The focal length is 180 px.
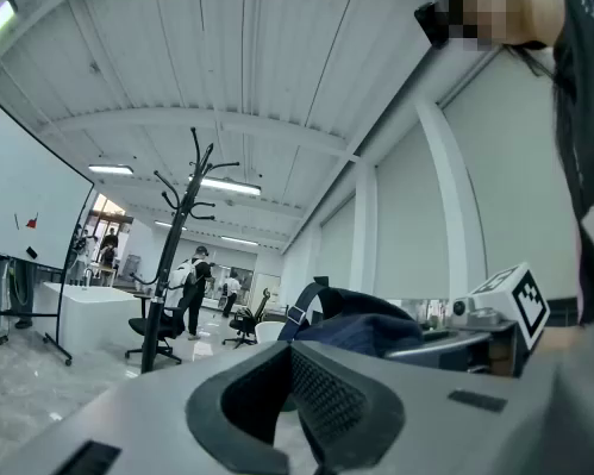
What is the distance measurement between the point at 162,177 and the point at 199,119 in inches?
61.59

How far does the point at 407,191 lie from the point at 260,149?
1.950 metres

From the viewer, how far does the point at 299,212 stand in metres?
3.811

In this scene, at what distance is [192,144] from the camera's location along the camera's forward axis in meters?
2.301

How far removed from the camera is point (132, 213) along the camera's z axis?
158.50 inches

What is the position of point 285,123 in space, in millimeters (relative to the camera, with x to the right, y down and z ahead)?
(-127, -1341, 1924)

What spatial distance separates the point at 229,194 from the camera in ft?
11.611

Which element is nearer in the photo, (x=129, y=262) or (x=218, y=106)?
(x=218, y=106)

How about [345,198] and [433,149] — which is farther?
[345,198]

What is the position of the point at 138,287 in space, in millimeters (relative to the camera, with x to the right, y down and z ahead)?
(-5646, 1719, 4946)

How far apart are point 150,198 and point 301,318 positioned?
18.097 feet

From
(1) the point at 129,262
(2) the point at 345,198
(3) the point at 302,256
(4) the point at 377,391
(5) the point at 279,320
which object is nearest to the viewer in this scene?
(4) the point at 377,391

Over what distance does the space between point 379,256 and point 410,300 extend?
1.780 ft

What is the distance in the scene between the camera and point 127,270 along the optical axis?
4.287m

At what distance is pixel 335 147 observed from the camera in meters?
1.973

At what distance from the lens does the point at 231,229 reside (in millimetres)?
4540

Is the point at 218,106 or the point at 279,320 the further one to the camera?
the point at 279,320

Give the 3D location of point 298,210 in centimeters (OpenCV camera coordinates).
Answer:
(2.7, -58.7, 381.9)

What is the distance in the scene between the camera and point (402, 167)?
57.22 inches

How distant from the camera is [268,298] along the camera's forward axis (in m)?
3.322

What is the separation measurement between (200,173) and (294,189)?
2583mm

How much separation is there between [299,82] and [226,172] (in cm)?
197.0

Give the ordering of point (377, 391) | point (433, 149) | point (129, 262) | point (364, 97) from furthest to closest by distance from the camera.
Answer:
point (129, 262)
point (364, 97)
point (433, 149)
point (377, 391)
